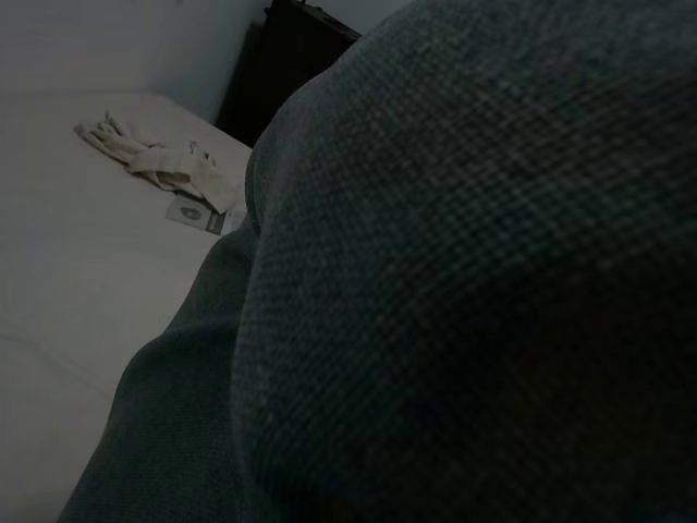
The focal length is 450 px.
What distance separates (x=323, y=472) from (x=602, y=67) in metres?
0.084

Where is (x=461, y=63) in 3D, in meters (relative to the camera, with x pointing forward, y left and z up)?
(0.083, -0.020, 0.036)

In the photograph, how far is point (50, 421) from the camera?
0.412 metres

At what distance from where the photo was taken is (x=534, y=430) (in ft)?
0.248

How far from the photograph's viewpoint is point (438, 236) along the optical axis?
8.0cm

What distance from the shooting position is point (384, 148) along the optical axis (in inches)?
3.31

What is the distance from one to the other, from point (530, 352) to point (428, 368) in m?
0.017

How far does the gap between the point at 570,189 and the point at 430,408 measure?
4.4cm

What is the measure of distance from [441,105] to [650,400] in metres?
0.059

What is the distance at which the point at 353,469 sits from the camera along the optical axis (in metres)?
0.081

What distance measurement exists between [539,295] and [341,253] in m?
0.035

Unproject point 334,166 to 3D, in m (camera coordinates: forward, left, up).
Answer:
(0.087, 0.003, 0.018)

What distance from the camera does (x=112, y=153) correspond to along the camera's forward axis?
973 mm

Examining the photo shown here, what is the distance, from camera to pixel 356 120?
8.6 centimetres

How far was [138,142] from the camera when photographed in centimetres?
105.6

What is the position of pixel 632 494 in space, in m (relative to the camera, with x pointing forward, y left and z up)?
(0.066, -0.042, -0.035)

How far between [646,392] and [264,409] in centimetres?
6.7

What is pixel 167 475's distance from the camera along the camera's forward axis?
0.086m
